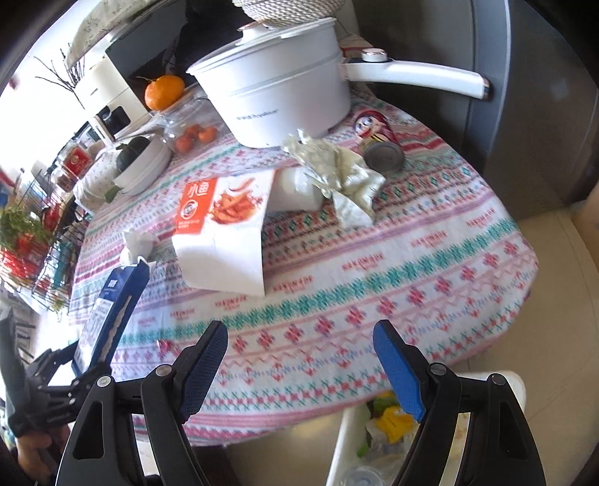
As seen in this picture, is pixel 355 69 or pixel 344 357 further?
pixel 355 69

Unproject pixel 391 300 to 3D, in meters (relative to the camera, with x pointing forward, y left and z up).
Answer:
(0.187, -0.078, -0.033)

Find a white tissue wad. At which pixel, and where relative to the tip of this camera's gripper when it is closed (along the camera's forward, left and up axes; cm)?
(137, 243), offset (14.2, 23.8, 6.4)

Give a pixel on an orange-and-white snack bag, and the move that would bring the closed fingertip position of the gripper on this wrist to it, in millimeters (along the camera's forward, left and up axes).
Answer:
(221, 232), offset (82, 78, 66)

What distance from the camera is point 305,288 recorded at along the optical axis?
0.711ft

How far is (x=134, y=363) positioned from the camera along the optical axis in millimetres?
230

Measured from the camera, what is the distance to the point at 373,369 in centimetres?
16.6

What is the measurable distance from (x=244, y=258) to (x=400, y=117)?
32.9 cm

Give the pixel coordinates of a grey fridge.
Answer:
(524, 93)

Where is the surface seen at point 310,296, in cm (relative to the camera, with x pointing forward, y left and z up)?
(21.2, -0.9, -3.1)

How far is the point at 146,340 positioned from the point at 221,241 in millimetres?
177

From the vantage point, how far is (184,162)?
409 millimetres

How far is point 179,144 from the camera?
0.400 m

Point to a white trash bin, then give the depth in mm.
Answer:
[344,440], 182 mm

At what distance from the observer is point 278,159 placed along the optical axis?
0.316 meters

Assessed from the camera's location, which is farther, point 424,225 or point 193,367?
point 424,225

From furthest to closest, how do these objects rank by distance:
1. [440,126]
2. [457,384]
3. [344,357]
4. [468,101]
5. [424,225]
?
1. [440,126]
2. [468,101]
3. [424,225]
4. [344,357]
5. [457,384]

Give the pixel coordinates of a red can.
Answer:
[378, 142]

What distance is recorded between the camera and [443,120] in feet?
1.064

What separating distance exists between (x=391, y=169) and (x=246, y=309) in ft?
0.739

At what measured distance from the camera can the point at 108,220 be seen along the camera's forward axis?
431 millimetres

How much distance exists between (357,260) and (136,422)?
35.3cm

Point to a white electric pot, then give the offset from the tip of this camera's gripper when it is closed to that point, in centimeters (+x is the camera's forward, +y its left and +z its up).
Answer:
[273, 78], offset (7.9, 3.5, 25.7)
